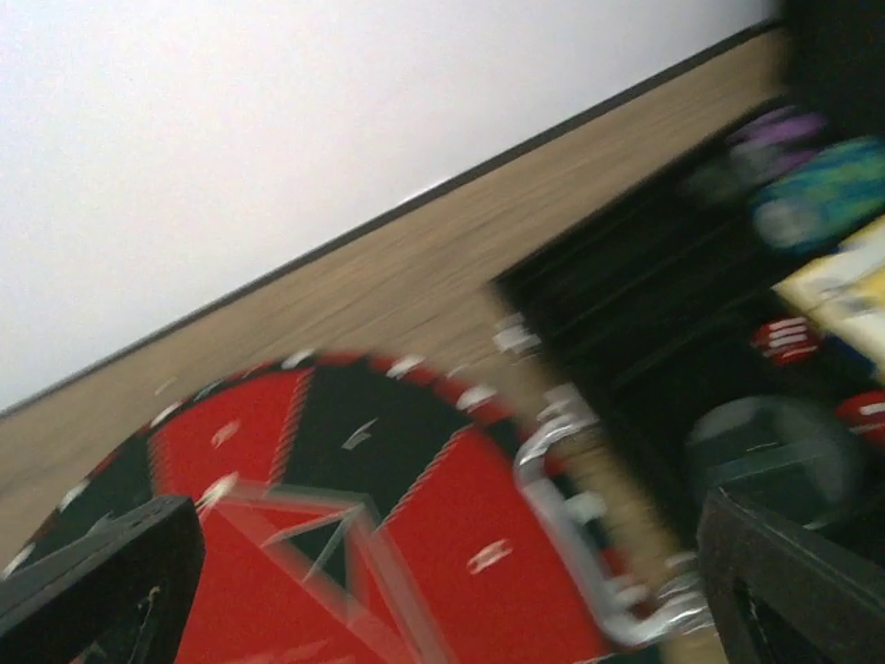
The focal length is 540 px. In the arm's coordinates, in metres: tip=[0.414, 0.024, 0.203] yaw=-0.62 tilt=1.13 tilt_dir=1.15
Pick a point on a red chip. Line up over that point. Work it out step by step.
Red chip: at (784, 339)
Spot straight below the gripper: (616, 653)
Offset right in the image ≈ 0.105 m
Offset up in the image ≈ 0.123 m
Image right, in the arm's axes = (cos(yaw), sin(yaw)) = (cos(-0.62), sin(-0.62)) = (0.814, -0.581)
Image up, in the arm's axes = (-sin(yaw), cos(yaw)) = (0.581, 0.814)
Move = offset right × image right + offset up × image up = 0.105 × (0.814, -0.581) + 0.123 × (0.581, 0.814) = (0.157, 0.039) m
New position = tip + move = (0.414, 0.024) + (0.157, 0.039) = (0.571, 0.063) m
Distance to move = √(0.157² + 0.039²) = 0.162 m
Lined up before the move (within 0.02 m)? 0.162 ≥ 0.02, so no
